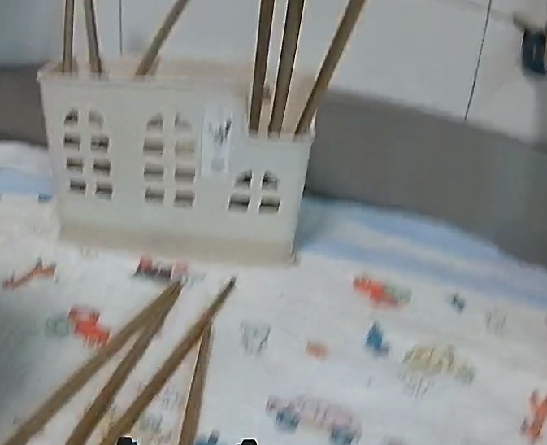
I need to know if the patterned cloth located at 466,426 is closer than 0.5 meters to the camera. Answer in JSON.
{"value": true}
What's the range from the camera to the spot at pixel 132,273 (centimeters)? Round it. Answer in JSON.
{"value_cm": 36}
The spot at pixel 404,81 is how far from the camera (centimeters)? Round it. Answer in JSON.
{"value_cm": 44}
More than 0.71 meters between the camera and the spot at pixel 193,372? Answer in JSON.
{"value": false}
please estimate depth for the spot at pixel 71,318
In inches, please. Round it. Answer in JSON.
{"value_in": 12}
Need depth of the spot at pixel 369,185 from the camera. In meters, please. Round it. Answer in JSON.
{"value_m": 0.47}
